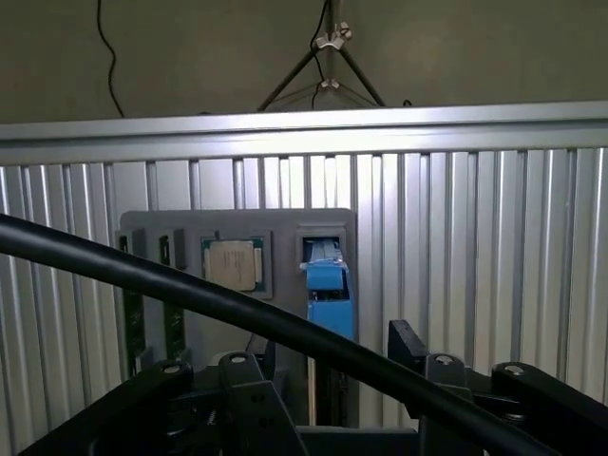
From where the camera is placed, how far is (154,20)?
3.833 feet

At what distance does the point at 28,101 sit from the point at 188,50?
564 millimetres

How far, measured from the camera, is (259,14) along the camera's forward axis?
3.768 ft

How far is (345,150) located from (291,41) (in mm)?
979

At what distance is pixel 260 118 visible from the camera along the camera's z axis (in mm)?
322

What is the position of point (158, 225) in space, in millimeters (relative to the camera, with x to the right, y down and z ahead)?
(-128, -6, 327)

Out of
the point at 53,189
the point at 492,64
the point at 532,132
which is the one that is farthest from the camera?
the point at 492,64

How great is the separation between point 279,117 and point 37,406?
0.362 metres

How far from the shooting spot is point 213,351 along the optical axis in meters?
0.334

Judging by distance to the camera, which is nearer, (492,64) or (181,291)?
(181,291)

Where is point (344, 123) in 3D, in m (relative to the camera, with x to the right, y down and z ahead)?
(0.035, -0.092, 0.318)

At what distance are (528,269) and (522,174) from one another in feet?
0.269

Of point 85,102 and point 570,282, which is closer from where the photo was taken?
point 570,282

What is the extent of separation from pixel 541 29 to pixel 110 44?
134.2cm

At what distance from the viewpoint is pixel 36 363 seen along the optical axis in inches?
14.06

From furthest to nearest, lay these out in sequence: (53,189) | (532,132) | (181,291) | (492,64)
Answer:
1. (492,64)
2. (53,189)
3. (532,132)
4. (181,291)

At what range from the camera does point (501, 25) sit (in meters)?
1.132

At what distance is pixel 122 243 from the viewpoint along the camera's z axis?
1.003 feet

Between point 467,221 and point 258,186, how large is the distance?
18.3cm

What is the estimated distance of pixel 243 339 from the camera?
0.333 metres

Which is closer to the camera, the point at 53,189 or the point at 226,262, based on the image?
the point at 226,262

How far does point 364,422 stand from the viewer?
13.46 inches

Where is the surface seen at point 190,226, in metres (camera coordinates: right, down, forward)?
(-0.098, -0.005, 0.324)
